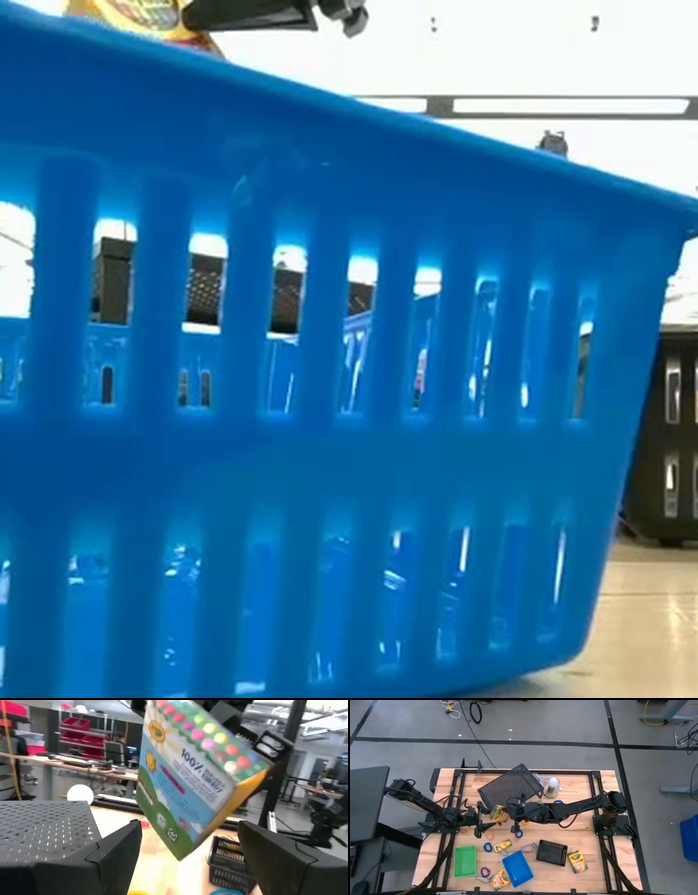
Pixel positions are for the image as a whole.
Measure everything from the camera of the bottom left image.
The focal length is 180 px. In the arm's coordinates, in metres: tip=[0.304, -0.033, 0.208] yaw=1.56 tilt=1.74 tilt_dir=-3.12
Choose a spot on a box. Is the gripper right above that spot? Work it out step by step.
Box: at (198, 773)
Going straight down, the gripper lands at: (191, 829)
Error right in the picture ≈ -0.004 m
Error up in the picture ≈ -0.015 m (as if seen from straight overhead; perspective puts the point's pixel above the landing spot)
Picture right, in the arm's axes = (cos(yaw), sin(yaw)) = (cos(1.56), sin(1.56)) = (0.011, 1.000)
Picture up, in the arm's axes = (-sin(yaw), cos(yaw)) = (-1.000, 0.011)
Move = error right * picture right + error up * picture up = -0.004 * (0.011, 1.000) + (-0.015) * (-1.000, 0.011) = (0.015, -0.004) m
Target = tip + move = (0.304, -0.033) + (0.015, -0.004) = (0.319, -0.037) m
Length of the move = sqrt(0.015^2 + (-0.004)^2) = 0.016 m
Lined up (within 0.02 m)? 0.016 < 0.02, so yes
